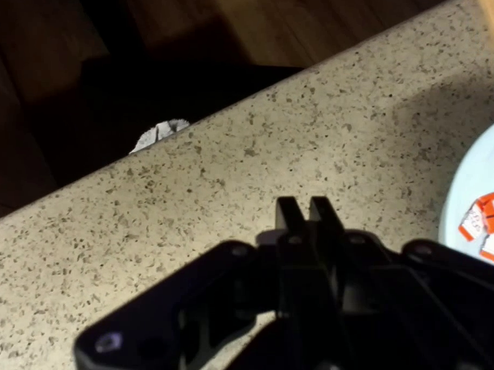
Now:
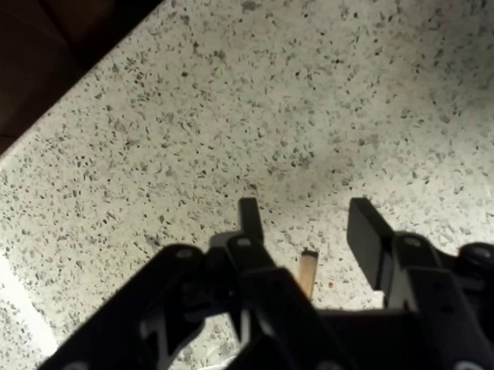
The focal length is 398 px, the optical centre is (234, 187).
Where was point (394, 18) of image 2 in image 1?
[351, 187]
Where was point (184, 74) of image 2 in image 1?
[189, 190]
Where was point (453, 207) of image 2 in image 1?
hidden
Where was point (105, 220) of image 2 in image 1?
[89, 302]
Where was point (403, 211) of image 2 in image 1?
hidden
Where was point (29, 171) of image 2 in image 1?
[22, 243]
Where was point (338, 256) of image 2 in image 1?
hidden
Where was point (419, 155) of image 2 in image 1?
hidden
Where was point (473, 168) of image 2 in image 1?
hidden
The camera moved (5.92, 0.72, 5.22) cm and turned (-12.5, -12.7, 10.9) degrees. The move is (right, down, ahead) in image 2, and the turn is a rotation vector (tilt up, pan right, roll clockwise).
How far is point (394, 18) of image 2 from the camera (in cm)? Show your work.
In image 1: (351, 187)
Lens distortion: small
Without the rotation = (351, 187) rotated by (12.5, 12.7, -10.9) degrees = (450, 60)
Parallax in x = 450 - 394 = 56 px
Pixels from centre = 450 - 234 = 216 px
Depth = (focal length * move right - pixels from centre * move ahead) / parallax = (398 * 5.92 - 216 * 5.22) / 56 = (2356.16 - 1127.52) / 56 = 1228.64 / 56 = 21.9 cm
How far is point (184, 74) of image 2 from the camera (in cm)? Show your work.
In image 1: (189, 190)
Lens distortion: small
Without the rotation = (189, 190) rotated by (12.5, 12.7, -10.9) degrees = (270, 102)
Parallax in x = 270 - 184 = 86 px
Pixels from centre = 270 - 234 = 36 px
Depth = (focal length * move right - pixels from centre * move ahead) / parallax = (398 * 5.92 - 36 * 5.22) / 86 = (2356.16 - 187.92) / 86 = 2168.24 / 86 = 25.2 cm
